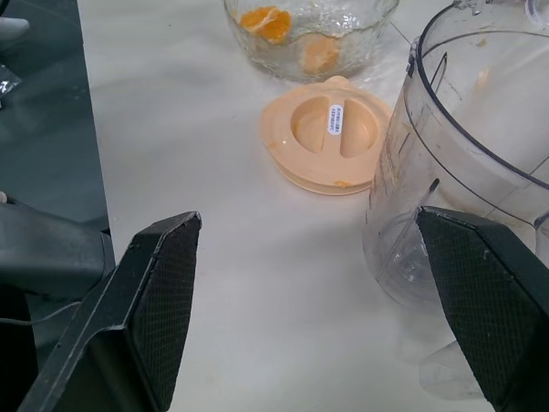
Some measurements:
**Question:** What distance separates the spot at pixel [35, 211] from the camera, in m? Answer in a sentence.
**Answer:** The spot at pixel [35, 211] has a depth from the camera of 0.409 metres.

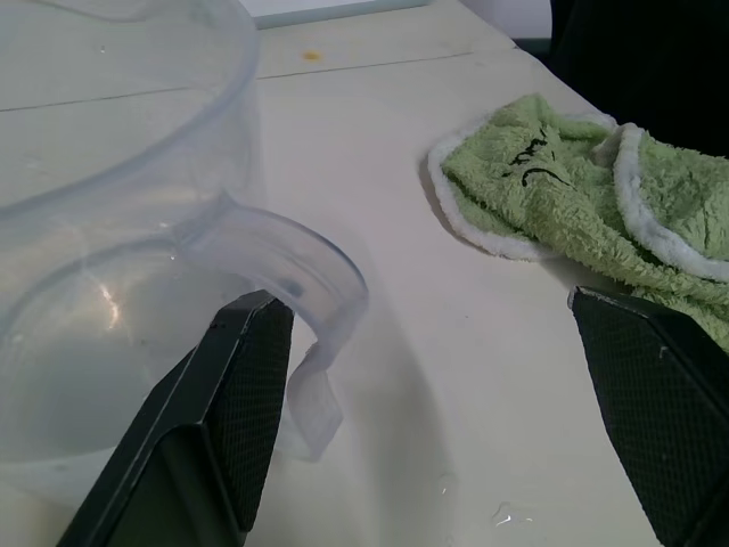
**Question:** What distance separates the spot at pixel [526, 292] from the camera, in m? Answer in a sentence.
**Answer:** The spot at pixel [526, 292] has a depth from the camera of 0.196 metres.

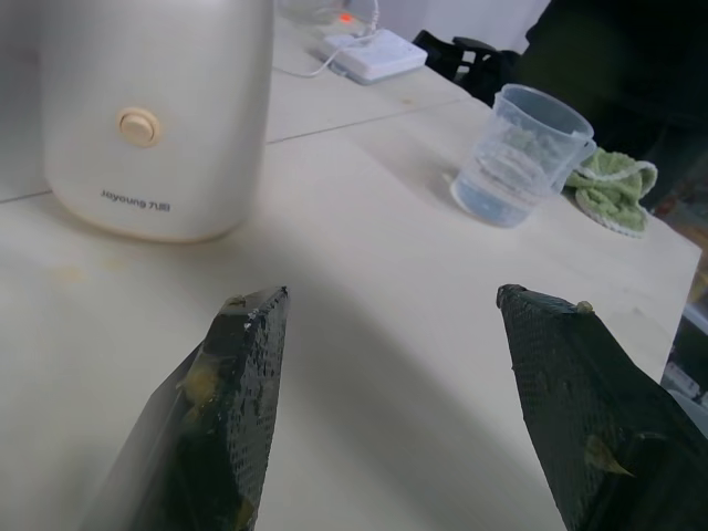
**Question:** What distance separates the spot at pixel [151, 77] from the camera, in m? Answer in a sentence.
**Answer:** The spot at pixel [151, 77] has a depth from the camera of 0.217 metres.

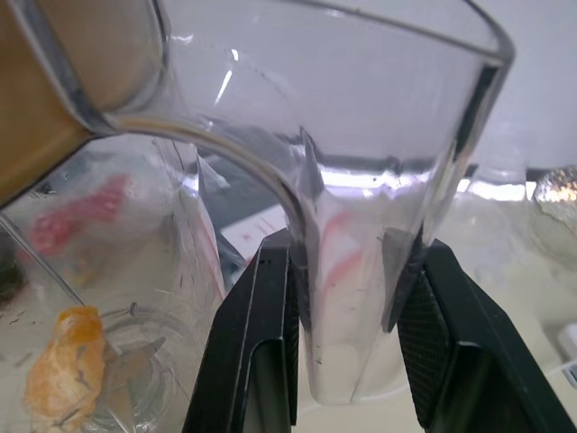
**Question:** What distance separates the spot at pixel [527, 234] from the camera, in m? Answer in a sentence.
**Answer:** The spot at pixel [527, 234] has a depth from the camera of 0.450 metres.

